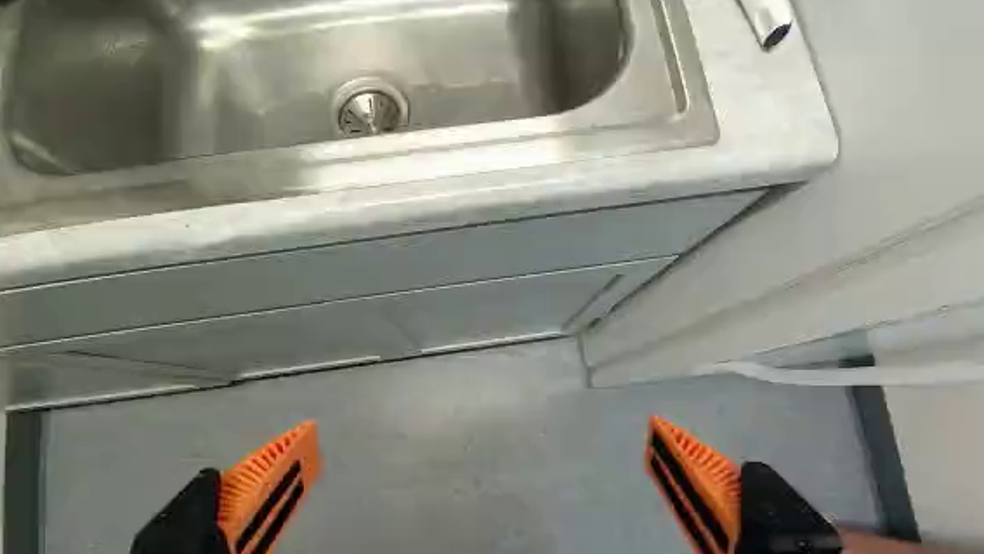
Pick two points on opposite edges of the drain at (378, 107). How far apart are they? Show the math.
Real size ≈ 9.4 cm
Edge pixels: (337, 107), (406, 107)
Size in the image = 406 − 337 = 69 px
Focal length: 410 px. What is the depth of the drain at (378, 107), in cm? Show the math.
Distance = focal length × real size / size in the image = 410 × 9.4 / 69 = 55.9 cm
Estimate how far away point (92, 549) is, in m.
1.089
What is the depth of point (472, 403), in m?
1.163
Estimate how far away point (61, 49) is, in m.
0.376
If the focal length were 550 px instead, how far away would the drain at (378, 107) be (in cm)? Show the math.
Distance = focal length × real size / size in the image = 550 × 9.4 / 69 = 74.9 cm
